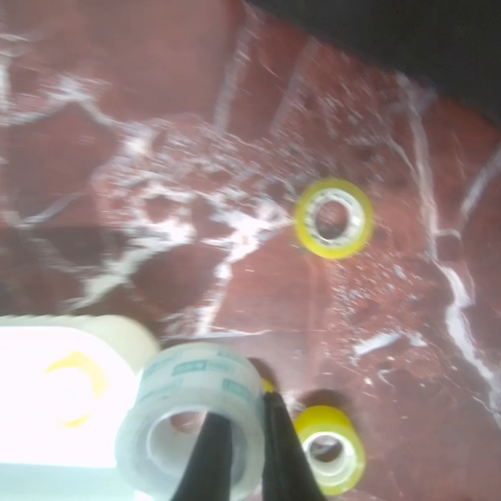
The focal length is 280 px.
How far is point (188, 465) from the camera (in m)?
0.066
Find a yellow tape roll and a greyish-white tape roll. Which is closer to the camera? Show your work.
Yellow tape roll: at (327, 190), depth ~ 18.2 cm
Greyish-white tape roll: at (197, 378), depth ~ 8.5 cm
Depths: 8.5 < 18.2
Closer: greyish-white tape roll
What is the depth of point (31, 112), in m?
0.214
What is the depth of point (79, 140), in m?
0.212
